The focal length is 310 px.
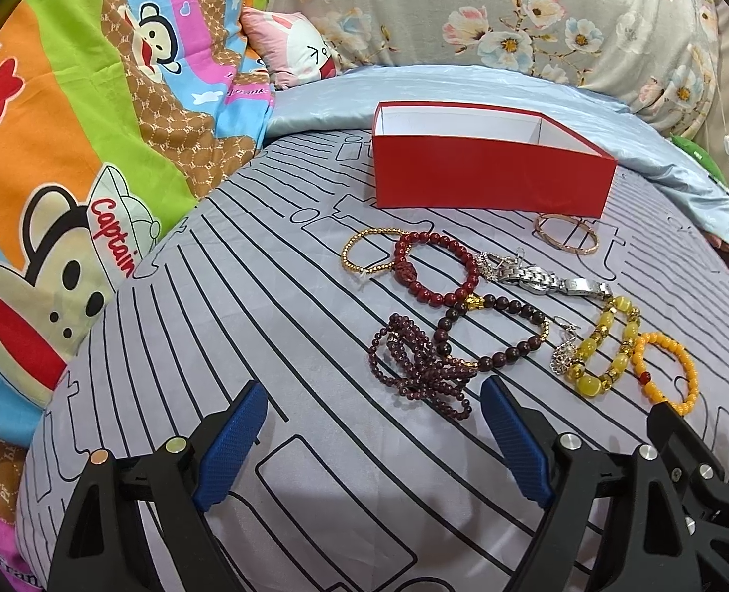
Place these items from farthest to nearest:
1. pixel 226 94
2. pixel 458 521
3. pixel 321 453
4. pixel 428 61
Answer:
pixel 428 61
pixel 226 94
pixel 321 453
pixel 458 521

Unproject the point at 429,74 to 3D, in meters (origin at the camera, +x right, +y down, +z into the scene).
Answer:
(0.213, -0.744, 0.815)

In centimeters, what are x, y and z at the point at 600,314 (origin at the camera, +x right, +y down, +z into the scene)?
(15.4, 1.2, 15.7)

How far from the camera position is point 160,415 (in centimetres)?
13.3

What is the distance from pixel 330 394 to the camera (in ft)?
0.463

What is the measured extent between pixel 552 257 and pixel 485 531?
0.190m

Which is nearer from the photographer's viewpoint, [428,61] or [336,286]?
[336,286]

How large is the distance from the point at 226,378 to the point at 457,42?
1270 millimetres

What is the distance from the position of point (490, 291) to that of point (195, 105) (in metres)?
0.542

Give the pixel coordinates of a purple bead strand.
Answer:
(415, 365)

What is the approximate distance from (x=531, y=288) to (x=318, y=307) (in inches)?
5.33

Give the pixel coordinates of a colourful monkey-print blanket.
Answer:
(73,146)

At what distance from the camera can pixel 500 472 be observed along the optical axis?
10.4 centimetres

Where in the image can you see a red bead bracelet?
(435, 274)

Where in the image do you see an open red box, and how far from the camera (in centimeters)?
[491, 179], 22.7 centimeters

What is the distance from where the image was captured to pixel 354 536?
9.3 centimetres

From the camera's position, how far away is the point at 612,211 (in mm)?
239

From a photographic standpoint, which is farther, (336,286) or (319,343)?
(336,286)

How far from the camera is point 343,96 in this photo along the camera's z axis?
529 mm

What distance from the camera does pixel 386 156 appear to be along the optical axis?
22.5 centimetres

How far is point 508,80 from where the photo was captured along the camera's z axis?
793 mm

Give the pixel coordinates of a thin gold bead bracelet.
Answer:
(366, 251)

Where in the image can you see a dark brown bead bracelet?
[491,335]
